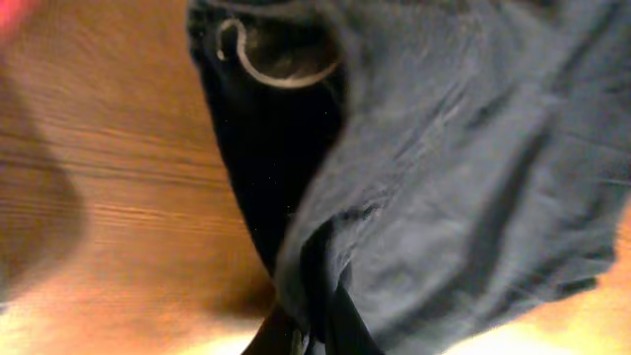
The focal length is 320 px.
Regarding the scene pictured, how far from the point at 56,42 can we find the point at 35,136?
0.125ft

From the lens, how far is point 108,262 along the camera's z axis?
155 millimetres

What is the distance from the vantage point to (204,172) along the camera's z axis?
0.160m

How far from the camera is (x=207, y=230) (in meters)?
0.171

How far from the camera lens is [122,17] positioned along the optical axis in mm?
126

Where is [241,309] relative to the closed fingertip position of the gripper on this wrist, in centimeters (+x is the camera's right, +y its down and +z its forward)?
(-4.6, 4.7, 10.2)

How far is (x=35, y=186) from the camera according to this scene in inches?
5.24

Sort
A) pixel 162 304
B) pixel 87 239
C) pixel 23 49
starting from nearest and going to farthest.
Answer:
1. pixel 23 49
2. pixel 87 239
3. pixel 162 304

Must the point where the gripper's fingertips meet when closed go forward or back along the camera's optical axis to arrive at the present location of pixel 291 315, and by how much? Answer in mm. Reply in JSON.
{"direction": "back", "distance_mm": 27}

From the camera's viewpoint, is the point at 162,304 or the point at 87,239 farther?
the point at 162,304

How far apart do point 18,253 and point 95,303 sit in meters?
0.041

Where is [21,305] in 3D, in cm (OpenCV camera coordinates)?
(-13.6, 5.9, 14.6)

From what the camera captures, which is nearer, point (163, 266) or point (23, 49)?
point (23, 49)

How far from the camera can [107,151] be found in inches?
5.49

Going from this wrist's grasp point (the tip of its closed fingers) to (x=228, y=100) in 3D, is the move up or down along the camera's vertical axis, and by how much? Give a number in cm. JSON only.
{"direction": "up", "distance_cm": 7.1}

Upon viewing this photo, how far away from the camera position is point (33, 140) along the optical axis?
0.128 metres

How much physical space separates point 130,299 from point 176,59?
124 mm

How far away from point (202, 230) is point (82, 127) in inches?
2.83

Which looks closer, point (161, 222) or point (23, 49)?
point (23, 49)

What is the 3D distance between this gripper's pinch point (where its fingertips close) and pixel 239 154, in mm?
89

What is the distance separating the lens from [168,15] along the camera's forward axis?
0.432 feet

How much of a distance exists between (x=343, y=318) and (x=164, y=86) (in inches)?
4.90

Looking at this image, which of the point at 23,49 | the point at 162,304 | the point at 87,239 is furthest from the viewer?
the point at 162,304

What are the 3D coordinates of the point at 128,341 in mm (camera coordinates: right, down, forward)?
(-103, 90, 174)

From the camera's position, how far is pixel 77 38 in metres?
0.123

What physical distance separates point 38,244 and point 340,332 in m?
0.151

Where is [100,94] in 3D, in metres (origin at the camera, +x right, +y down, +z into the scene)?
(-0.090, -0.035, 0.131)
